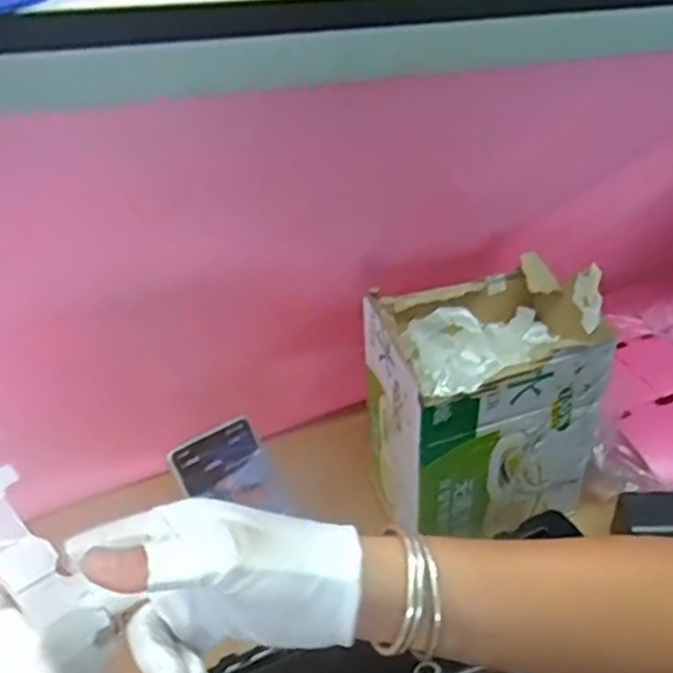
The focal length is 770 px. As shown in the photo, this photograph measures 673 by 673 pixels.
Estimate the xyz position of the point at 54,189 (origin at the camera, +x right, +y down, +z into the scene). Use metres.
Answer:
(-0.242, -0.123, 0.737)

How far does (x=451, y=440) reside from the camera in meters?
0.610

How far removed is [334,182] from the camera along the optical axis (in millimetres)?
908

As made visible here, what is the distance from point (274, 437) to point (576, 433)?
12.88 inches

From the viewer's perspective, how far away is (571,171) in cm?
100.7

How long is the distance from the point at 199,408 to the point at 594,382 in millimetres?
402

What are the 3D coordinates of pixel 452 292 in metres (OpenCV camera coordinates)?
(0.107, -0.038, 0.707)

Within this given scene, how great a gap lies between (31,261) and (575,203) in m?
0.671

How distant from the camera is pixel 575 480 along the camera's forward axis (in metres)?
0.723

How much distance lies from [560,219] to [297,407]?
18.29 inches

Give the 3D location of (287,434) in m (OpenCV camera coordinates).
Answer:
(-0.052, 0.110, 0.842)

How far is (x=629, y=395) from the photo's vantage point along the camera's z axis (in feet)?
2.649

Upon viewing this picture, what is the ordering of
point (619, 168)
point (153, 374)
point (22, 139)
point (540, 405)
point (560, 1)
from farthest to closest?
point (619, 168) → point (153, 374) → point (22, 139) → point (540, 405) → point (560, 1)

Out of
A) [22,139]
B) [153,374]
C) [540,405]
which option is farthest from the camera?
[153,374]

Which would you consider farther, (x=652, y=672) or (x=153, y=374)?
(x=153, y=374)

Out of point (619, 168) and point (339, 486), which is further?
point (619, 168)

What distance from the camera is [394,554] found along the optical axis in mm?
362

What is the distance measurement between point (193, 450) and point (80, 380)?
186 millimetres

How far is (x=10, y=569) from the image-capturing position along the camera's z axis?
0.348 meters

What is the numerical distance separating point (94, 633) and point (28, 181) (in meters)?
0.480

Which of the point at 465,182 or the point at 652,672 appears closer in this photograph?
the point at 652,672

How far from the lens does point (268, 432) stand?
2.743 ft

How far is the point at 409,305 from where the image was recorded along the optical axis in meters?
0.702
